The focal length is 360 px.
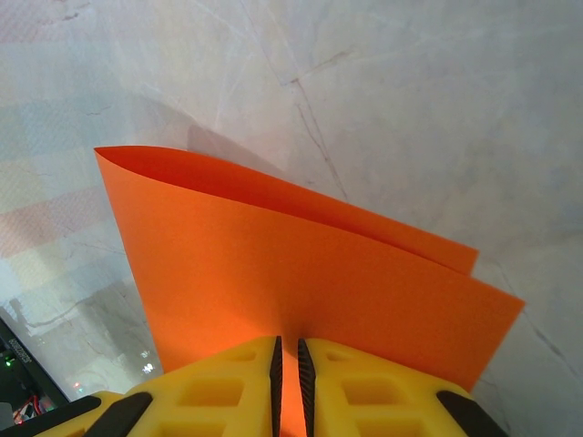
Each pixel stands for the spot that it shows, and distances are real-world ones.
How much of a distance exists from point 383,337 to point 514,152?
0.138 ft

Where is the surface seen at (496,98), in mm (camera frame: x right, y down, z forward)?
(28, -16, 48)

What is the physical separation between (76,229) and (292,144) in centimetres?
13.6

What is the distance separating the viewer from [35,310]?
0.289 metres

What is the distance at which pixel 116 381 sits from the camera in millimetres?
218

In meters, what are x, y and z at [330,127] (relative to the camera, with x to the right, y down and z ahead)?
(0.008, -0.017, 0.065)

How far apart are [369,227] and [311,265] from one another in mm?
16

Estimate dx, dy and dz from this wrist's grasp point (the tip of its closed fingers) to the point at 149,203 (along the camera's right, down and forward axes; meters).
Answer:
(-0.039, -0.040, 0.005)

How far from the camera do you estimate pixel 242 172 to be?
8.0 cm

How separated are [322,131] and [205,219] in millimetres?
39

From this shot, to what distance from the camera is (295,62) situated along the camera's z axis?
0.064 metres

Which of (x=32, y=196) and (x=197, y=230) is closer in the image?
(x=197, y=230)

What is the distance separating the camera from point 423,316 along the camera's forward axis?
0.065 m

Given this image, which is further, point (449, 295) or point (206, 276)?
point (206, 276)

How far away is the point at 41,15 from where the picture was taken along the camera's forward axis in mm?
112

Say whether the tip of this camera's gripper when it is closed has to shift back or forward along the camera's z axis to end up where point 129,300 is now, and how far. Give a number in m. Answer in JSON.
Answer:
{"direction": "forward", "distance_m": 0.062}

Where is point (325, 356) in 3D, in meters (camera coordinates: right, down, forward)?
(0.008, 0.029, 0.077)

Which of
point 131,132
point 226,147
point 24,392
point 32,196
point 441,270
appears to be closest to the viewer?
point 441,270

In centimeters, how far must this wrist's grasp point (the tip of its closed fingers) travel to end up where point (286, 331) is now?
0.8

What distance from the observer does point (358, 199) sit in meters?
0.067

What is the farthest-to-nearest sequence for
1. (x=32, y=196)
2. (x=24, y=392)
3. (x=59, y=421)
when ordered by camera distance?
1. (x=24, y=392)
2. (x=32, y=196)
3. (x=59, y=421)

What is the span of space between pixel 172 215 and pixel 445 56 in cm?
7.3

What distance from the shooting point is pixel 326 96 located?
0.063m

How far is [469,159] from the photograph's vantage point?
5.2cm

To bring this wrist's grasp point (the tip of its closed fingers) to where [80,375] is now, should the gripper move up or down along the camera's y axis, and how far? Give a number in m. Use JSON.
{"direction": "down", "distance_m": 0.085}

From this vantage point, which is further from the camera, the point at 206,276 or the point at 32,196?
the point at 32,196
